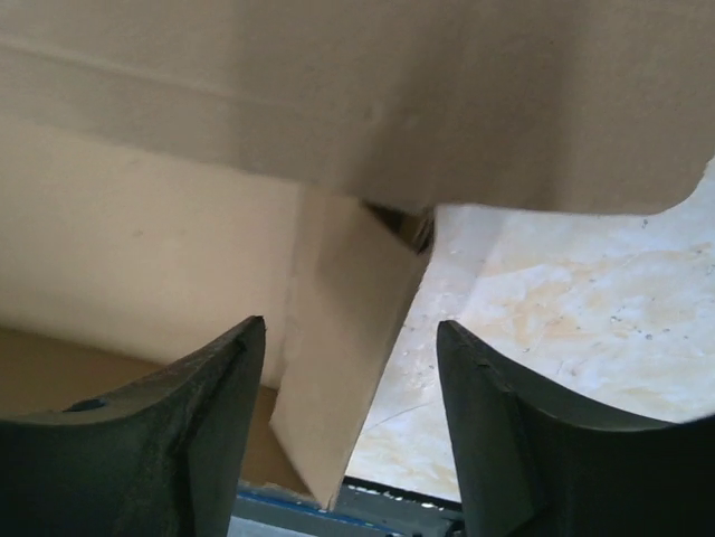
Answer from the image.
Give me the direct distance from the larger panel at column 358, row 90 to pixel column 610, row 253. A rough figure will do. Straight line: 0.13 metres.
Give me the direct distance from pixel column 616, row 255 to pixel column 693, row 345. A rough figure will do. Straight line: 0.07 metres.
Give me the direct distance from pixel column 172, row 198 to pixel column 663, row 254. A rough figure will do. Straight line: 0.21 metres.
